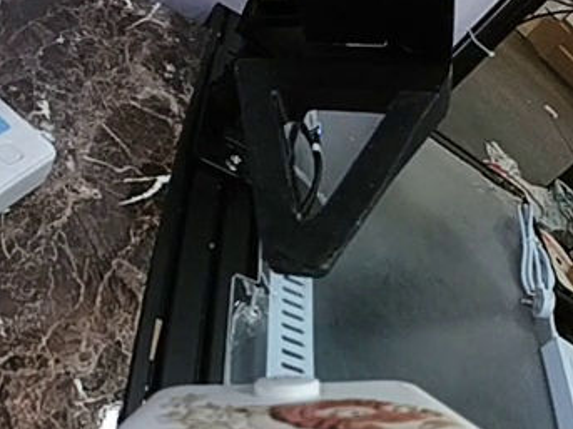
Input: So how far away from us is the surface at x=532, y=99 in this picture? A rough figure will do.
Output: approximately 4434 mm
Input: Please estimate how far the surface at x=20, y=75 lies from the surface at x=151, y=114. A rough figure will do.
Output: approximately 113 mm
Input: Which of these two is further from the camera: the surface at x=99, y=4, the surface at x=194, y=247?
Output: the surface at x=99, y=4
